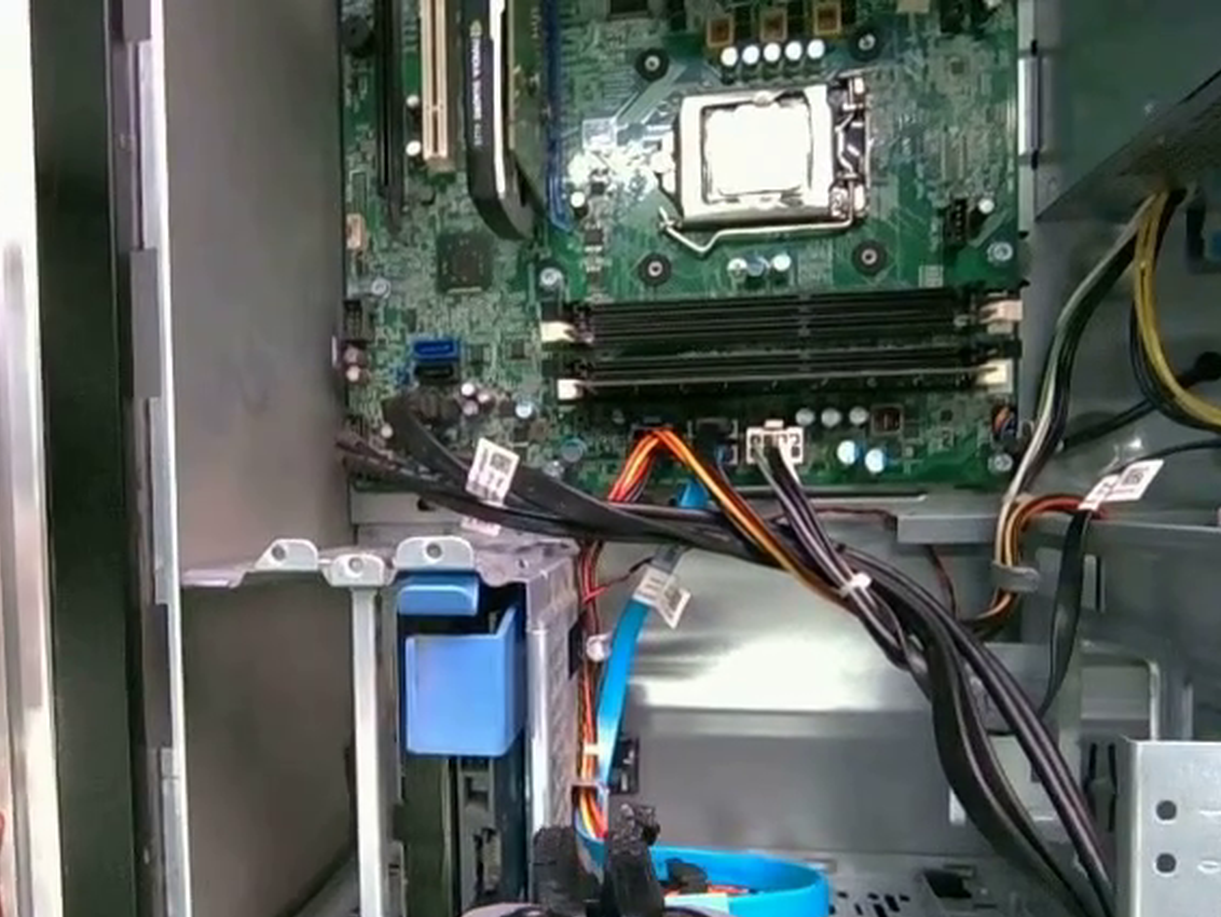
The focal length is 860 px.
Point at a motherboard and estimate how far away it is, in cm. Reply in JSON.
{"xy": [719, 221], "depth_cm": 30.6}
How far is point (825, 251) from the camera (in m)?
0.304
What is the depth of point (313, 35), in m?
0.315
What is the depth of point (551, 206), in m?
0.304
